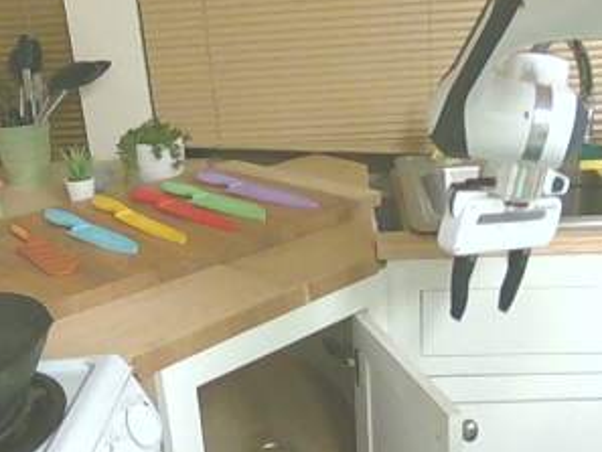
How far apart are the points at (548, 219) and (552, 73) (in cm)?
22.7
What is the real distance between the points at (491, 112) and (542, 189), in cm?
17.8
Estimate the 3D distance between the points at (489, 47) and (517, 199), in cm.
27.6
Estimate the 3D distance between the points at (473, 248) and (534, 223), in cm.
11.0
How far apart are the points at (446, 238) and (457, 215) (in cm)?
3.2
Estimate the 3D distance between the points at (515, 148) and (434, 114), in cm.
10.0
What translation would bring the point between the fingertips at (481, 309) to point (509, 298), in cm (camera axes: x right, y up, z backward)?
4.2, 1.4, -0.8
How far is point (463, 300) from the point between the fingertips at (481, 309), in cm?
5.8
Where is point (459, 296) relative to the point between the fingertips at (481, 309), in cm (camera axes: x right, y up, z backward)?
-3.9, 1.8, 3.9
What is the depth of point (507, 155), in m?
0.91
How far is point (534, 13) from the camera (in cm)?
74.4
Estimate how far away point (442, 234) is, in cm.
101.7
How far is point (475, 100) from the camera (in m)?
0.88
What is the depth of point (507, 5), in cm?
75.8
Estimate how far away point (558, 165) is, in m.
0.92
